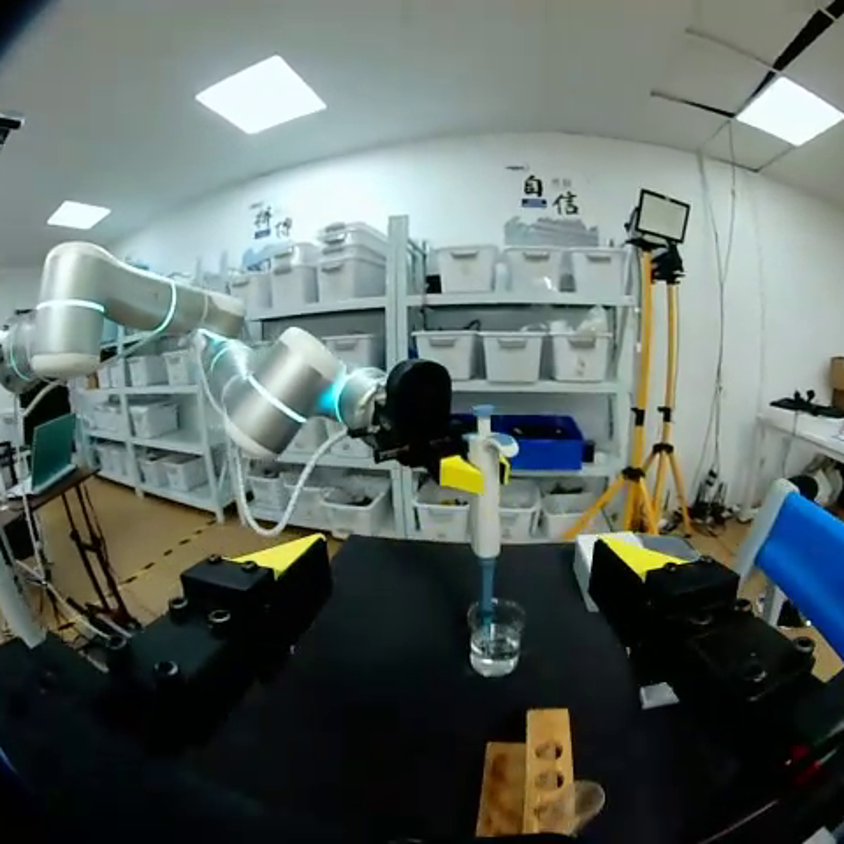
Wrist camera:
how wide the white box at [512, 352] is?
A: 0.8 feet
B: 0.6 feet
A
